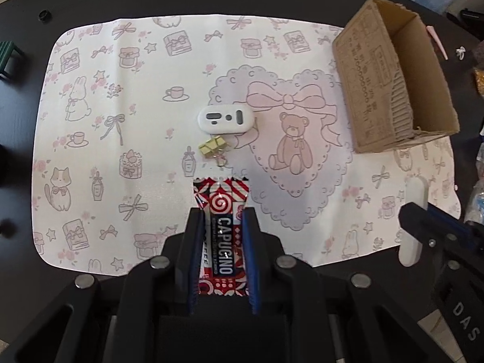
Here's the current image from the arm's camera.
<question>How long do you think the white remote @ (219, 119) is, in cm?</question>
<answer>7.3</answer>
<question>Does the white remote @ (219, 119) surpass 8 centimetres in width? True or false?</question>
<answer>false</answer>
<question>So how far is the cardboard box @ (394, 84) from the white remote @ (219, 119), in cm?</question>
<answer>22.5</answer>
